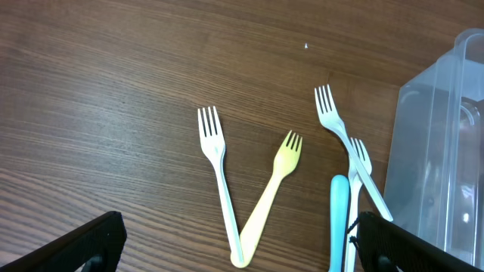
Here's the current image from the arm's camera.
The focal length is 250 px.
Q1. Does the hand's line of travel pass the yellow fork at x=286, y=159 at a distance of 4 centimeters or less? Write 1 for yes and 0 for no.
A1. 0

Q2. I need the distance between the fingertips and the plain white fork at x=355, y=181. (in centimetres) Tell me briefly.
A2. approx 22.5 centimeters

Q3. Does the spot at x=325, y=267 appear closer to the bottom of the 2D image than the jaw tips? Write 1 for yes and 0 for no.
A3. 1.

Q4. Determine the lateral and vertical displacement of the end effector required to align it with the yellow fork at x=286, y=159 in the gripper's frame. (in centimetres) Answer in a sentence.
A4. Go 4.9 centimeters right and 7.2 centimeters down.

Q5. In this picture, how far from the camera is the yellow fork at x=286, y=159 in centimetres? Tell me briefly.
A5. 27.6 centimeters, roughly.

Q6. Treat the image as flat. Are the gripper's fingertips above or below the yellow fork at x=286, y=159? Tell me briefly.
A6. The gripper's fingertips appear below the yellow fork at x=286, y=159 in the image.

